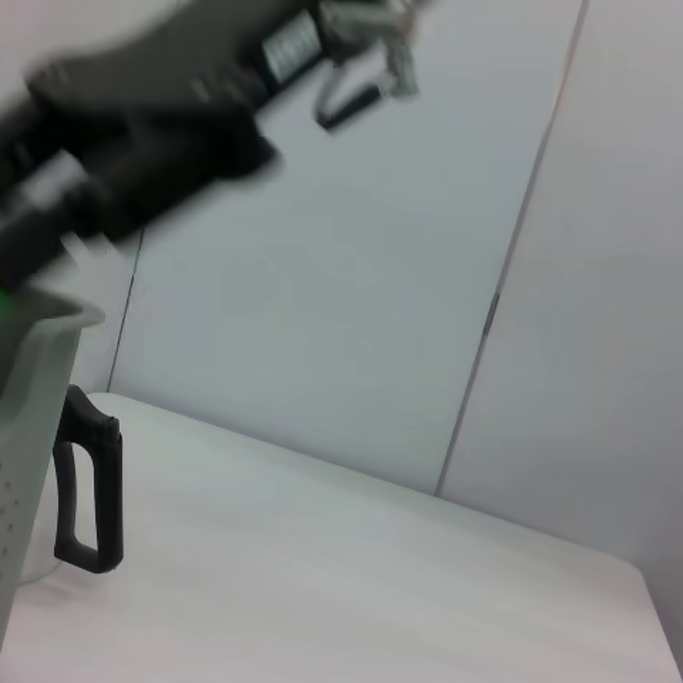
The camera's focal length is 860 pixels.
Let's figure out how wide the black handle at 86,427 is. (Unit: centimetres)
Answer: The estimated width of the black handle at 86,427 is 4.0 cm.
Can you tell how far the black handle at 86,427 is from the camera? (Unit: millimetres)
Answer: From the lens, the black handle at 86,427 is about 496 mm away.
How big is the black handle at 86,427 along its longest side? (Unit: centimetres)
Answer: The physical length of the black handle at 86,427 comes to roughly 10.3 cm.
